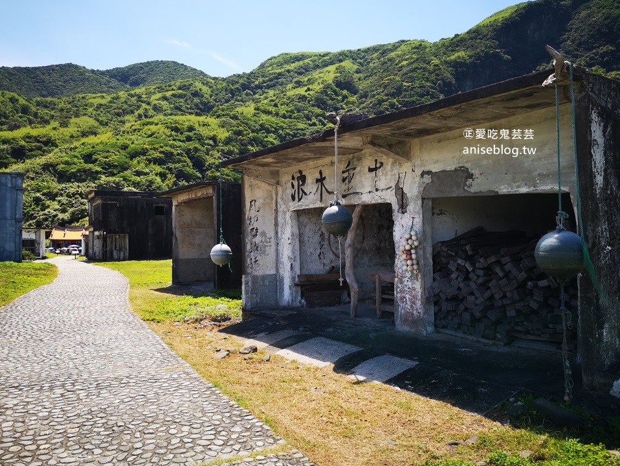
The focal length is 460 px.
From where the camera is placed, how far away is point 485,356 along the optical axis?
22.9 feet

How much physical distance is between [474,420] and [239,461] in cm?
258

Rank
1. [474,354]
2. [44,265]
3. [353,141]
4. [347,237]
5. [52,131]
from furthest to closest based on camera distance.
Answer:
[52,131], [44,265], [347,237], [353,141], [474,354]

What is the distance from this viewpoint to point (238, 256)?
16.6 metres

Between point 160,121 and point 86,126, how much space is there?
12689 mm

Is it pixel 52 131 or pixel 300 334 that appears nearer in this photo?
pixel 300 334

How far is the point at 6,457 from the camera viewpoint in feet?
12.2

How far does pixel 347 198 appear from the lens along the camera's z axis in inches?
396

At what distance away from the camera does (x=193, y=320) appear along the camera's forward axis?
11.4 metres

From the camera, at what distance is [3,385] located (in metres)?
3.07

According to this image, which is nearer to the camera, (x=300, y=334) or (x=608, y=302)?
(x=608, y=302)

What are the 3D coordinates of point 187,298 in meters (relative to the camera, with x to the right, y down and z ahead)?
(-3.86, 2.05, 14.54)

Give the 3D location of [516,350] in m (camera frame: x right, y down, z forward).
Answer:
(3.19, 1.81, 7.16)

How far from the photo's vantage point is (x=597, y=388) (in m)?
5.22

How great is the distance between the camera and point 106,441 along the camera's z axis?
4373mm

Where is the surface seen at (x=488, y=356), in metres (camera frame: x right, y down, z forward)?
(2.67, 1.84, 6.93)

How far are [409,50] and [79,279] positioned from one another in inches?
2699

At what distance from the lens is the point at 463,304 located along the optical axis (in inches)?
314

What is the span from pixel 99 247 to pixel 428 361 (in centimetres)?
3639

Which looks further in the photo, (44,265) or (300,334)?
(44,265)

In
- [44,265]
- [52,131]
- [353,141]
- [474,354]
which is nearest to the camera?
[474,354]

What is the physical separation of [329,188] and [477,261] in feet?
13.0

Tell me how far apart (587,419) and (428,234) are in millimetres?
4200
